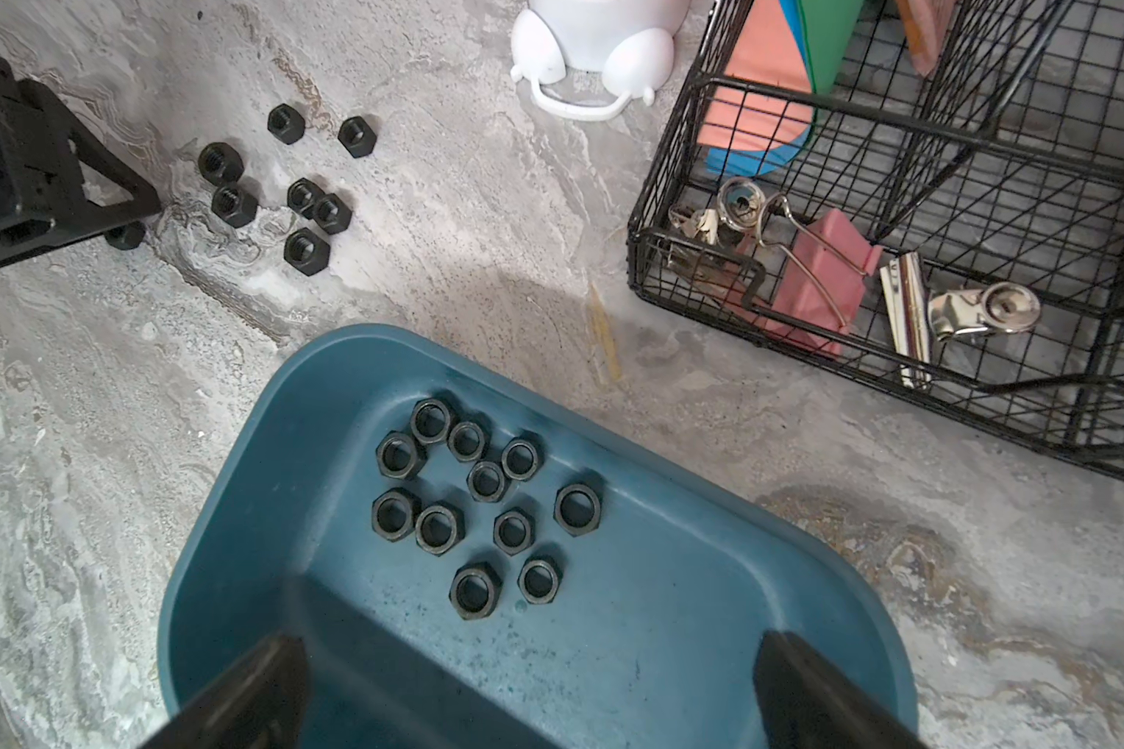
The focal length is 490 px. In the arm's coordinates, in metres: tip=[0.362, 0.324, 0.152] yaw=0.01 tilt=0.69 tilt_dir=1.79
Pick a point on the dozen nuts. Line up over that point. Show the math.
Dozen nuts: pixel (438, 530)
Going straight down, the gripper lands at: (590, 563)
Offset right in the image: about -0.072 m
Offset up in the image: about 0.013 m
Image right, in the arm's axes = (cos(yaw), sin(yaw)) = (cos(0.01), sin(0.01)) = (1.000, 0.010)
Image up, in the arm's axes = (-sin(yaw), cos(yaw)) = (-0.010, 1.000)
Move = offset right * image right + offset up * image up = -0.072 * (1.000, 0.010) + 0.013 * (-0.010, 1.000) = (-0.072, 0.012) m
Goal = tip + move = (0.362, 0.324) + (-0.072, 0.012) = (0.290, 0.336) m
Distance to move = sqrt((-0.072)^2 + 0.012^2) = 0.073 m
Lined up to begin with (within 0.02 m)? 0.073 >= 0.02, so no
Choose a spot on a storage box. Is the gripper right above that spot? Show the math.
Storage box: pixel (682, 630)
Going straight down, the gripper lands at: (590, 563)
Offset right in the image: about 0.039 m
Offset up in the image: about -0.025 m
Image right, in the arm's axes = (cos(yaw), sin(yaw)) = (cos(0.01), sin(0.01)) = (1.000, 0.010)
Image up, in the arm's axes = (-sin(yaw), cos(yaw)) = (-0.010, 1.000)
Move = offset right * image right + offset up * image up = 0.039 * (1.000, 0.010) + (-0.025) * (-0.010, 1.000) = (0.039, -0.025) m
Goal = tip + move = (0.362, 0.324) + (0.039, -0.025) = (0.401, 0.299) m
Distance to move = sqrt(0.039^2 + (-0.025)^2) = 0.046 m
Lined up (within 0.02 m)? 0.046 >= 0.02, so no
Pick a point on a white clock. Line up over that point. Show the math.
White clock: pixel (604, 12)
Going straight down, the gripper lands at: (590, 563)
Offset right in the image: about 0.013 m
Offset up in the image: about 0.236 m
Image right, in the arm's axes = (cos(yaw), sin(yaw)) = (cos(0.01), sin(0.01)) = (1.000, 0.010)
Image up, in the arm's axes = (-sin(yaw), cos(yaw)) = (-0.010, 1.000)
Move = offset right * image right + offset up * image up = 0.013 * (1.000, 0.010) + 0.236 * (-0.010, 1.000) = (0.011, 0.236) m
Goal = tip + move = (0.362, 0.324) + (0.011, 0.236) = (0.373, 0.560) m
Distance to move = sqrt(0.011^2 + 0.236^2) = 0.236 m
Lined up to begin with (within 0.02 m)? 0.236 >= 0.02, so no
